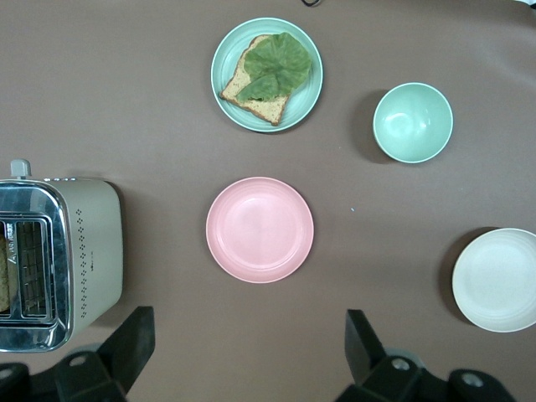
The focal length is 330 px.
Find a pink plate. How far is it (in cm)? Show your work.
Position in the image: (260, 221)
Opposite edges: (206, 230), (312, 230)
Span in the image = 312 − 206 = 106 px
Physical span ≈ 20.0 cm
Distance from the camera = focal length × physical span / span in the image = 330 × 20.0 / 106 = 62.3 cm
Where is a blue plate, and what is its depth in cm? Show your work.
Position in the image: (304, 98)
Opposite edges: (267, 18), (267, 131)
Span in the image = 131 − 18 = 113 px
Physical span ≈ 20.1 cm
Distance from the camera = focal length × physical span / span in the image = 330 × 20.1 / 113 = 58.7 cm
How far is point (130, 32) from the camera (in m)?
0.598
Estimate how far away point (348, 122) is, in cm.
60.3
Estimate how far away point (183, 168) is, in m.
0.617
